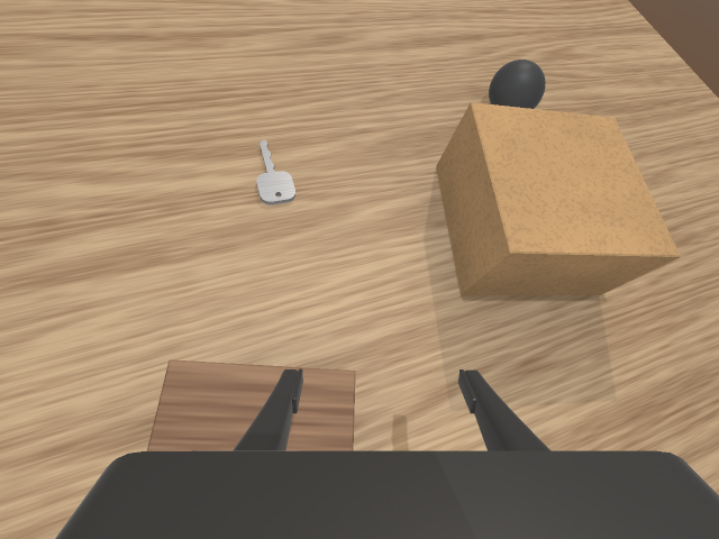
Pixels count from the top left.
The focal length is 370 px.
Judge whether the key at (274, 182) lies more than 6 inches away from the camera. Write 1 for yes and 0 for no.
1
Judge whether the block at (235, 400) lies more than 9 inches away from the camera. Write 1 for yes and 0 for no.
0
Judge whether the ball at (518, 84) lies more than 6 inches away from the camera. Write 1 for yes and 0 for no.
1
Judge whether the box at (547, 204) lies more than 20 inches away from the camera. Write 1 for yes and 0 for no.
0
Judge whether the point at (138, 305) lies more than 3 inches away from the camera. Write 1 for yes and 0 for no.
1
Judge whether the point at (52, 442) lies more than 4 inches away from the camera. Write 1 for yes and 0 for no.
1
